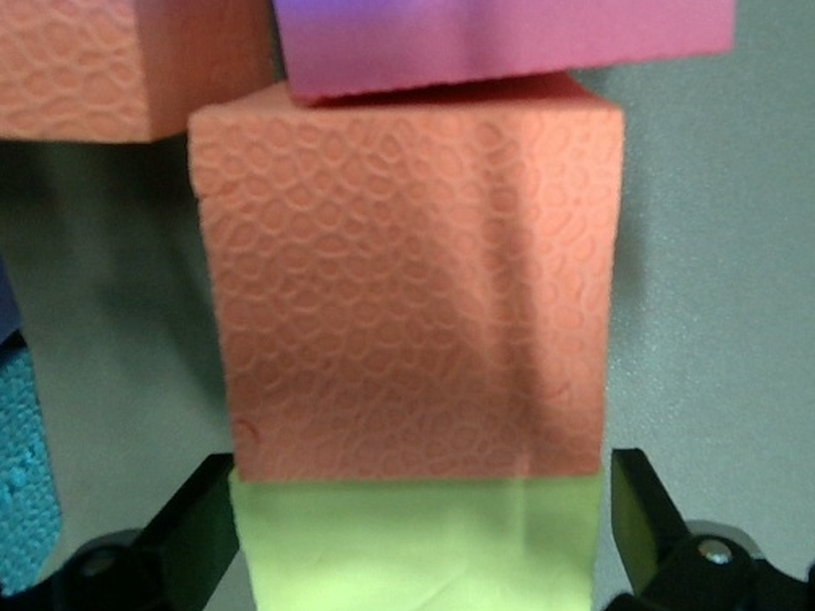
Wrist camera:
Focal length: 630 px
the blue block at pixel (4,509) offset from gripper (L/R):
10 cm to the left
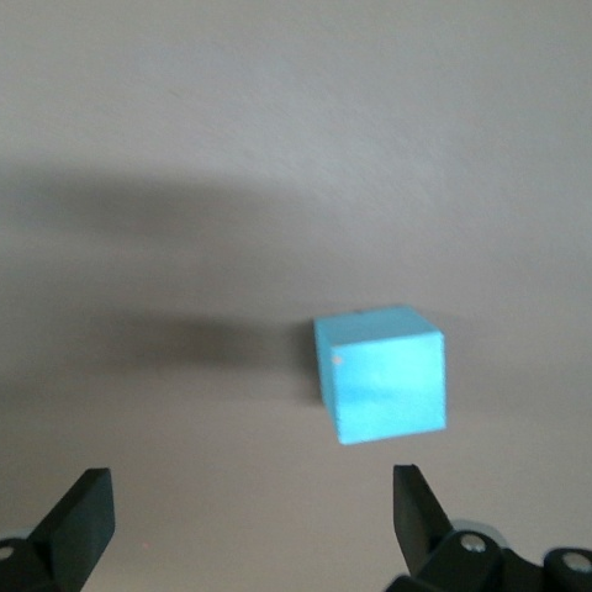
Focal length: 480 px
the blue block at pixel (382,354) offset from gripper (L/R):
6 cm to the right
